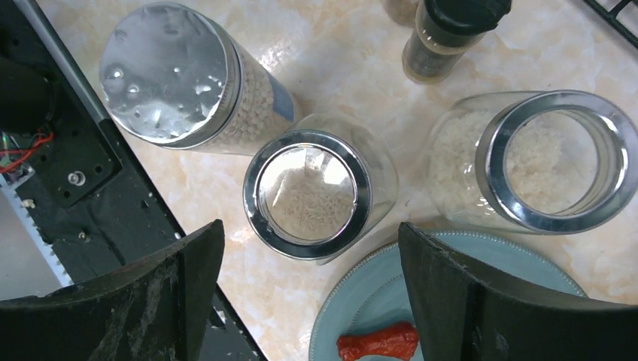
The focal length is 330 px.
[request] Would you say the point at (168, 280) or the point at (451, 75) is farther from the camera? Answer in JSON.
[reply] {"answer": "point at (451, 75)"}
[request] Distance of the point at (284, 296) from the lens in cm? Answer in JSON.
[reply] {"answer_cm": 28.2}
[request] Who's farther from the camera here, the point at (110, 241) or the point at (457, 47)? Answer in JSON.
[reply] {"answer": "point at (110, 241)"}
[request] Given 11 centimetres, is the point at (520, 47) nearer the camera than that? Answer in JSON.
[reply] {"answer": false}
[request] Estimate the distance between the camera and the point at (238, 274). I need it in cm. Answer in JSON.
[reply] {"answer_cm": 28.6}
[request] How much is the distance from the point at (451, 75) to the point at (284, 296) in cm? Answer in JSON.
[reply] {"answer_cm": 22.8}
